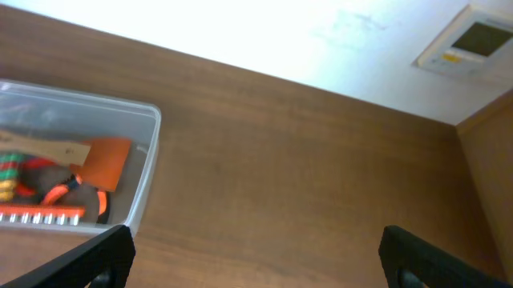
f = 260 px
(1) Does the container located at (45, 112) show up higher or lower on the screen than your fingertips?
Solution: Higher.
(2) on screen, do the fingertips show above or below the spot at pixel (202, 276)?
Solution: Above.
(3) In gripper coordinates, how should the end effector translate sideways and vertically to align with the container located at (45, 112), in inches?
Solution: 12.8 inches left, 2.0 inches down.
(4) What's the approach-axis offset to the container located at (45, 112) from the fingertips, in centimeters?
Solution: About 30.7 centimeters.
